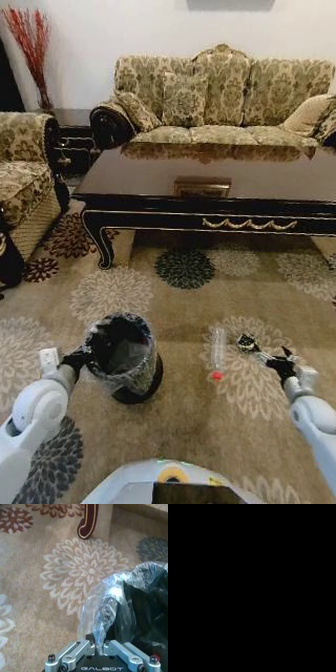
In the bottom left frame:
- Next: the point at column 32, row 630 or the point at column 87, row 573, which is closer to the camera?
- the point at column 32, row 630
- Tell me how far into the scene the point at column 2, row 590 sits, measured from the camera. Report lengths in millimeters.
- 563 millimeters
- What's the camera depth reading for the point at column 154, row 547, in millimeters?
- 883 millimeters
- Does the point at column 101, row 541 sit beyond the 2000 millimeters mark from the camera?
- no
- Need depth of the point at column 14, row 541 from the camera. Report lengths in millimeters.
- 727 millimeters
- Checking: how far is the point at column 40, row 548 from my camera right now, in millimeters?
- 726 millimeters
